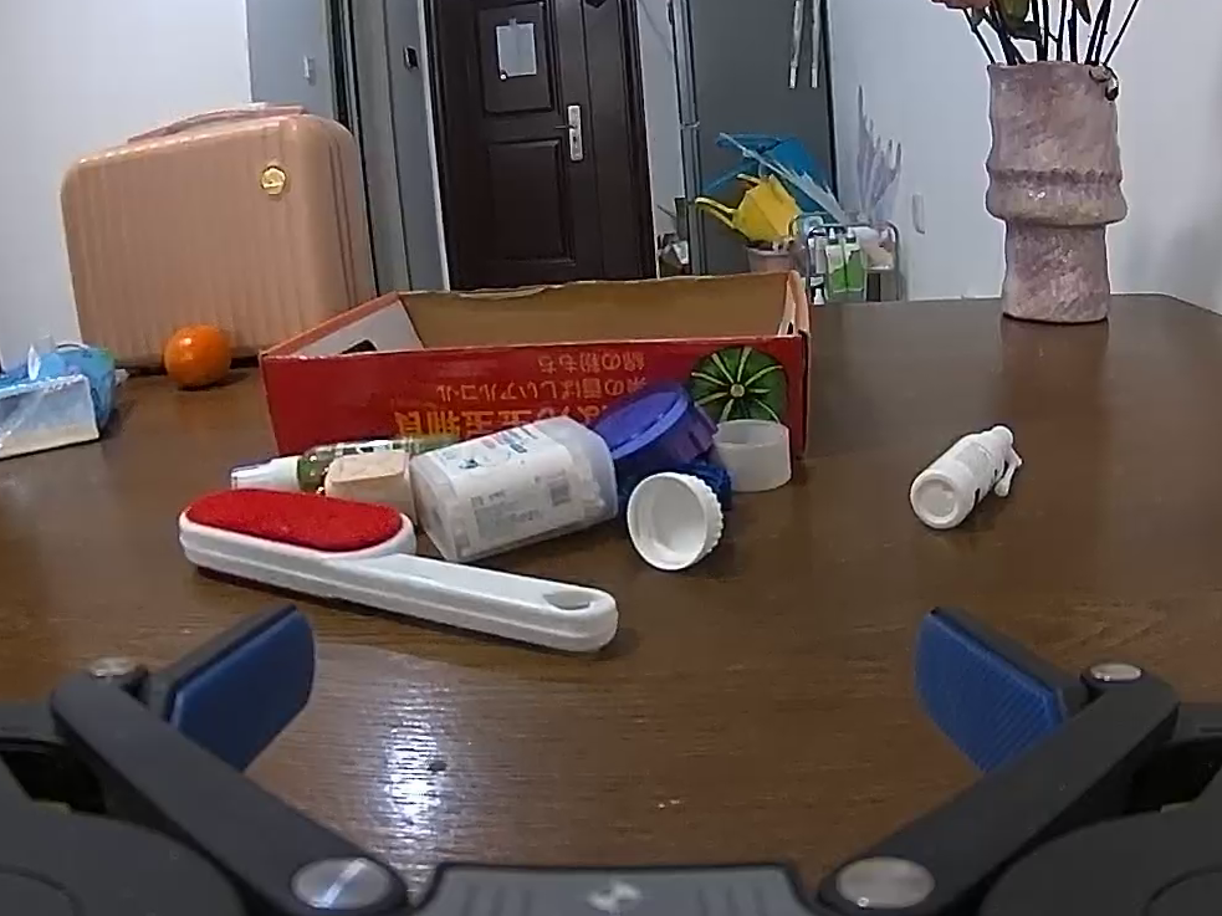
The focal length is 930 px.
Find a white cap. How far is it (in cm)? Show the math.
Position in the image: (673, 518)
Edge pixels: (652, 474), (696, 563)
Size in the image = √((696 - 652)² + (563 - 474)²) = 99 px
Real size ≈ 4.2 cm
Depth = focal length · real size / size in the image = 930 · 4.2 / 99 = 39.5 cm
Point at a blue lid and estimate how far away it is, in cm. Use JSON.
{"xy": [654, 424], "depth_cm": 44.7}
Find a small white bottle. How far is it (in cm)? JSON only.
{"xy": [965, 475], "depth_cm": 39.7}
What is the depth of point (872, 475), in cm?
47.3
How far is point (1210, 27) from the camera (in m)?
0.741
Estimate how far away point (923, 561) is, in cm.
37.5
